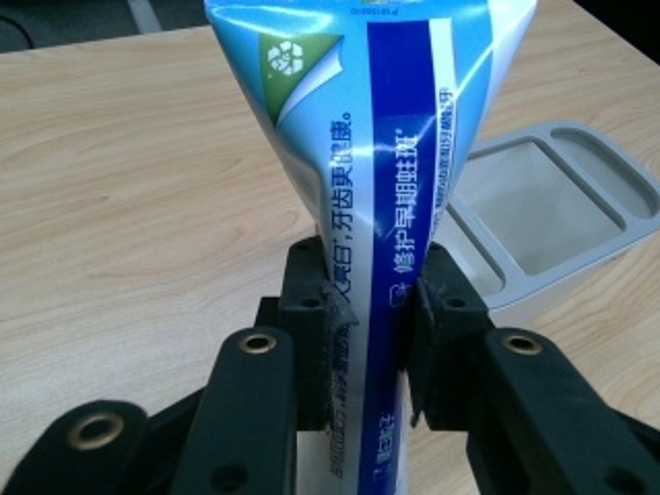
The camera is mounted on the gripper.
- Would point [168, 213] be farther from the viewpoint than the tube at [378, 155]? Reply YES or NO.
- YES
- is point [425, 27] closer than 5 cm to the camera
Reply YES or NO.
- NO
- Which is nearer to the camera, would you say: point [306, 108] or point [223, 246]?
- Pretty sure it's point [306, 108].
- What is the distance between point [81, 219] and the tube at [378, 155], measured point to point?
- approx 27.3 cm
- camera to point [456, 64] distance pls
- It's roughly 7.4 cm from the lens.
- Is point [458, 465] more than 50 cm from where the picture was taken? Reply YES or NO.
- NO
- Camera-to-point [81, 219] range?
- 28.9 cm from the camera.
